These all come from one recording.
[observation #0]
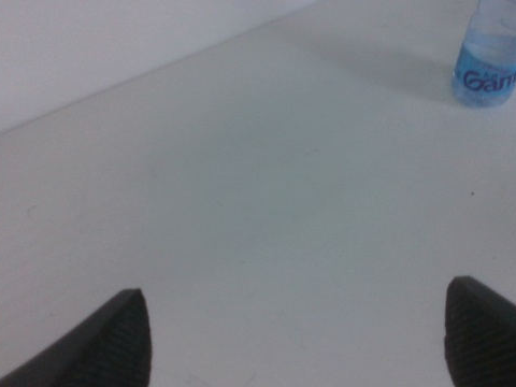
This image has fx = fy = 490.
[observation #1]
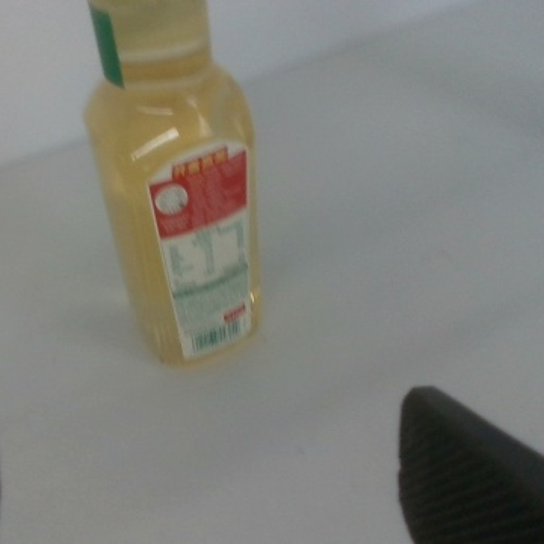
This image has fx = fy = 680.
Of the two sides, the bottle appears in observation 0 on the right.
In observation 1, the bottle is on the left.
